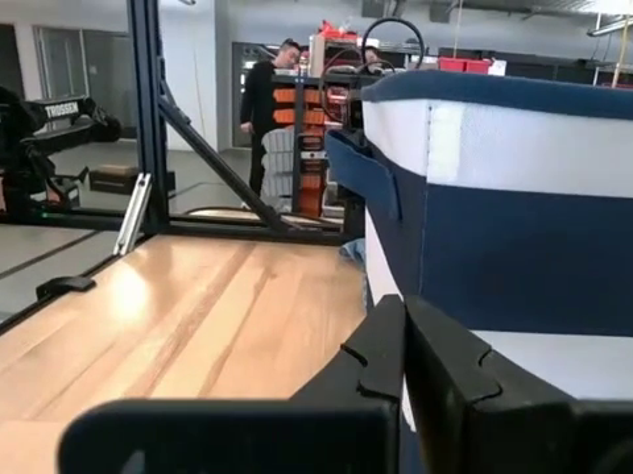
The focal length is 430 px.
What's the distance to the person at x=264, y=91 from the camera position, in cm? Number only.
=> 278.5
Which is the far one, the spot at x=98, y=320 or the spot at x=632, y=253?
=> spot at x=98, y=320
Compute the depth of the spot at x=256, y=91 in camera coordinates. Answer in cm. Number only.
=> 279.4
